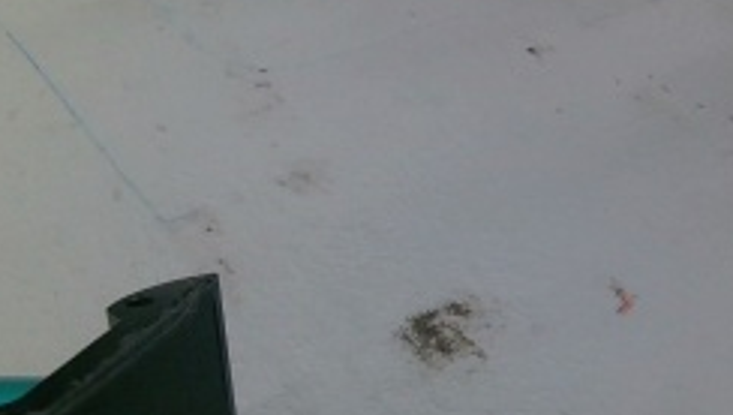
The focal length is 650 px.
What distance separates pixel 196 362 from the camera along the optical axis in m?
0.090

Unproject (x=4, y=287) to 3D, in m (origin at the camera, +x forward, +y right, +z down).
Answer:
(0.187, -0.094, 0.022)

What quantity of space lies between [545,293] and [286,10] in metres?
0.180

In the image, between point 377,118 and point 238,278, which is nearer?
point 238,278

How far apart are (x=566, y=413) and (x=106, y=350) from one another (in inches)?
4.65

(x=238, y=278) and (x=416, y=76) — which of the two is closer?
(x=238, y=278)

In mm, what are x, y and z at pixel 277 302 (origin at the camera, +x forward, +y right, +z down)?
(183, -23, 26)

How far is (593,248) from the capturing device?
0.198 meters

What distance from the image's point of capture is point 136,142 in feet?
0.761

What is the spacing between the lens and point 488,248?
0.650 feet

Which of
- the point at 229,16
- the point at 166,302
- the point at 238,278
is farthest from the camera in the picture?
the point at 229,16

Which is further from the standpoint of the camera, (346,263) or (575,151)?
(575,151)

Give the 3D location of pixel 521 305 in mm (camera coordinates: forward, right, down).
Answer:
(182, 45, 28)

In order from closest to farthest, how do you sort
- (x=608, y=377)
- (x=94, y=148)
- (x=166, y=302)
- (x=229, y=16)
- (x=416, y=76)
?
(x=166, y=302)
(x=608, y=377)
(x=94, y=148)
(x=416, y=76)
(x=229, y=16)

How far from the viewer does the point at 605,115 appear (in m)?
0.250

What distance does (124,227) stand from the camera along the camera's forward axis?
0.204 metres

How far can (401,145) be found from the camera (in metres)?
0.233

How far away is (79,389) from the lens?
0.221ft

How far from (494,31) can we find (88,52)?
163mm

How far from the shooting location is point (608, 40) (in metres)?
0.293

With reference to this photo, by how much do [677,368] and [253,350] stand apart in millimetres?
114

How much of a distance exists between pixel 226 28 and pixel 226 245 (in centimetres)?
12.3

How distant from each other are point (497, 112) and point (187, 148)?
0.111 meters
